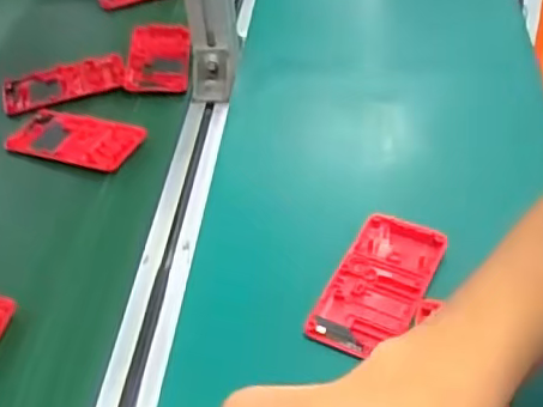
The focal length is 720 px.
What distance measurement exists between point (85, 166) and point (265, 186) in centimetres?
76.4

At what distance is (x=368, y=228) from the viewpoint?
1.790ft

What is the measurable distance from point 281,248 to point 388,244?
91.7cm

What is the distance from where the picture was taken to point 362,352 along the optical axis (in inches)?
18.38

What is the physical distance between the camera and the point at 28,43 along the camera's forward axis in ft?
2.617

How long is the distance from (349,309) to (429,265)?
69 mm

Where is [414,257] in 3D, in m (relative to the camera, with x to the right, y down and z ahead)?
(0.106, 0.041, 0.536)

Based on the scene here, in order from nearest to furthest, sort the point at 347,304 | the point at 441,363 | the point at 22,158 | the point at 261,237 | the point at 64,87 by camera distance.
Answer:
the point at 441,363
the point at 347,304
the point at 22,158
the point at 64,87
the point at 261,237

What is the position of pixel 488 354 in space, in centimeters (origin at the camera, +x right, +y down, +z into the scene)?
(8.8, 6.2, 29.2)

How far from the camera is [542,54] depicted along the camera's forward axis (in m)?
1.085

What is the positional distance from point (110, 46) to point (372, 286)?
0.475 metres

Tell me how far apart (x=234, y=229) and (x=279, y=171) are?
191 millimetres

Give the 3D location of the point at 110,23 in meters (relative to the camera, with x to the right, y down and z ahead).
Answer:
(-0.186, -0.209, 0.837)

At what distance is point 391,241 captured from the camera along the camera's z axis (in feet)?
1.778

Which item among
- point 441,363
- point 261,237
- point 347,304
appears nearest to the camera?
point 441,363

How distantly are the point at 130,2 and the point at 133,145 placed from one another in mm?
301

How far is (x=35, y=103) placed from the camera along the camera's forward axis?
709mm

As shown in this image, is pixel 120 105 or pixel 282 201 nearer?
pixel 120 105

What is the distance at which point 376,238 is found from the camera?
541 millimetres

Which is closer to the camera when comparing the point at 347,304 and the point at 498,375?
the point at 498,375

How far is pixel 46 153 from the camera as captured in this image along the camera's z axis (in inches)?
25.06

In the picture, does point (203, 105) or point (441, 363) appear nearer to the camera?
point (441, 363)

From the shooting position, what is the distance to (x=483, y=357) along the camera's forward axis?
0.955 feet
